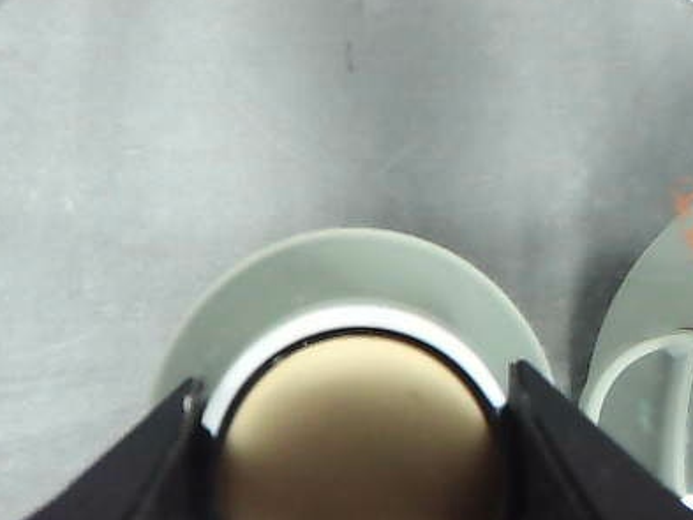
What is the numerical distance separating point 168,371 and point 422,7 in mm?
320

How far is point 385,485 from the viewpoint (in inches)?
4.22

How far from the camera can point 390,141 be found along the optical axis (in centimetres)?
42.6

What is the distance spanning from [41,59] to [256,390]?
332 millimetres

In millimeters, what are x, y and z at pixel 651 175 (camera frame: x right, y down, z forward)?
(155, -43, 401)

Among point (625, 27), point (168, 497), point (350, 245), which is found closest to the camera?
point (168, 497)

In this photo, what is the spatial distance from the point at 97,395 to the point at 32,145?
0.130 meters

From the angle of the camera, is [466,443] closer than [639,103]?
Yes

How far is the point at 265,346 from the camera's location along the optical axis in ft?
0.362

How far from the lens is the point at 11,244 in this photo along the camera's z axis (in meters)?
0.406

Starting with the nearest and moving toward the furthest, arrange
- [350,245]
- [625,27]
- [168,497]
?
[168,497], [350,245], [625,27]

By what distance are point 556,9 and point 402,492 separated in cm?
35.1

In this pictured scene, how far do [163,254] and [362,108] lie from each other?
0.427 feet

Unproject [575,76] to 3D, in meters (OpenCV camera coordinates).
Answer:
(0.121, -0.096, 0.412)

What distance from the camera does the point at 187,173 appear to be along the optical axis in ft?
1.389

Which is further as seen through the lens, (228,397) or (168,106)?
(168,106)

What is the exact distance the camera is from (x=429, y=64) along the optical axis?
42.0cm

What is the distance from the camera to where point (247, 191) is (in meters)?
0.424

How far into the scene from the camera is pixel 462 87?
42.5cm

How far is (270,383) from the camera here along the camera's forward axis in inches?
4.30

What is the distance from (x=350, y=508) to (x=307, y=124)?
1.101 ft

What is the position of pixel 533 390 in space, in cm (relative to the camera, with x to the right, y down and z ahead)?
(2.7, 1.8, 11.5)

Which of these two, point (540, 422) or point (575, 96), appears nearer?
point (540, 422)
